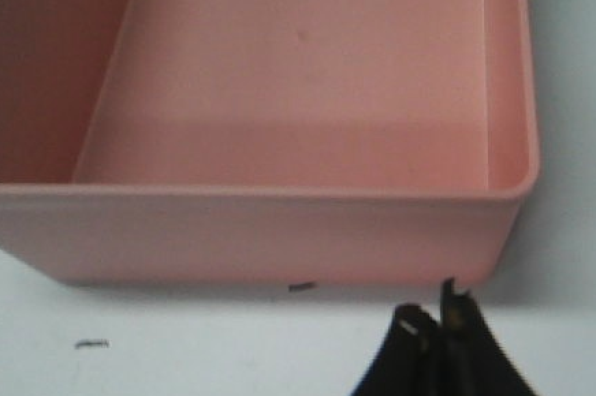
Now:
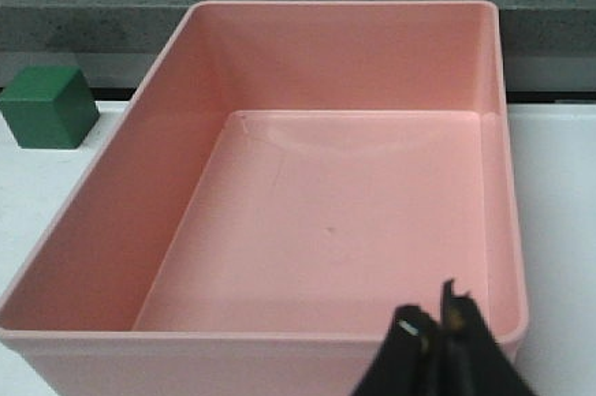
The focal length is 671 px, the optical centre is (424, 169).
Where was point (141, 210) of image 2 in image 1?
[63, 17]
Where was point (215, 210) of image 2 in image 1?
[160, 9]
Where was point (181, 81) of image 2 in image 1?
out of view
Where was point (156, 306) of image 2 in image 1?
[103, 134]
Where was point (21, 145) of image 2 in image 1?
out of view
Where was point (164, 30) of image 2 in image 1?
out of view
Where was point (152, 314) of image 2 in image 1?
[99, 143]
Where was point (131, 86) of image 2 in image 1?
out of view
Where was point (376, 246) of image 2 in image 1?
[357, 56]
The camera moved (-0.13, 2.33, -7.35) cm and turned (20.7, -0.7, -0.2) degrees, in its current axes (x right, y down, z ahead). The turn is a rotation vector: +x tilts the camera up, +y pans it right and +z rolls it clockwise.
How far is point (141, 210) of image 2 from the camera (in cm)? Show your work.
Same point in image 1: (63, 17)
Lens distortion: small
Without the rotation = (63, 17) rotated by (-20.7, 0.7, 0.2) degrees = (79, 262)
Disparity in x = 79 − 141 = -62 px
Pixels from centre = 79 − 424 = -345 px
Depth = (focal length × move right − pixels from centre × move ahead) / disparity = (671 × (-0.13) − (-345) × (-7.35)) / (-62) = (-87.23 − 2535.75) / (-62) = -2622.98 / (-62) = 42.3 cm
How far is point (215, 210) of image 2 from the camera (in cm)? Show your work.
Same point in image 1: (160, 9)
Lens distortion: small
Without the rotation = (160, 9) rotated by (-20.7, 0.7, 0.2) degrees = (175, 254)
Disparity in y = 254 − 210 = 44 px
Pixels from centre = 254 − 169 = 85 px
Depth = (focal length × move down − pixels from centre × move ahead) / disparity = (671 × 2.33 − 85 × (-7.35)) / 44 = (1563.43 − (-624.75)) / 44 = 2188.18 / 44 = 49.7 cm
